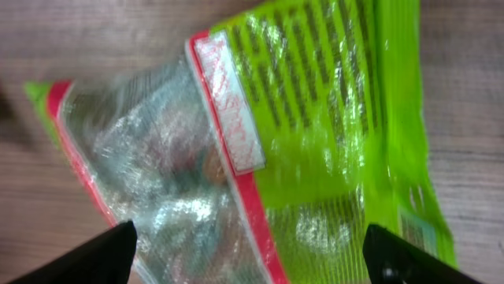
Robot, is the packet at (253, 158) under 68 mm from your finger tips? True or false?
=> true
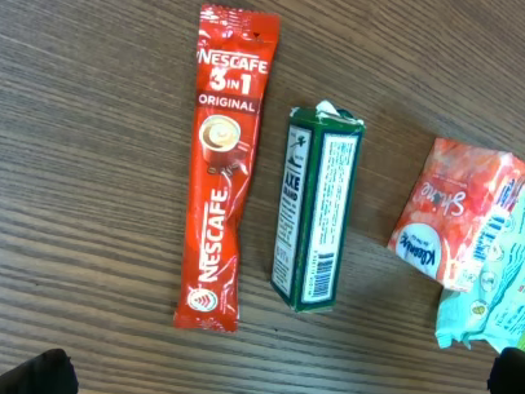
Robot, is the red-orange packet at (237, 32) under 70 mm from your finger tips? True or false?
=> false
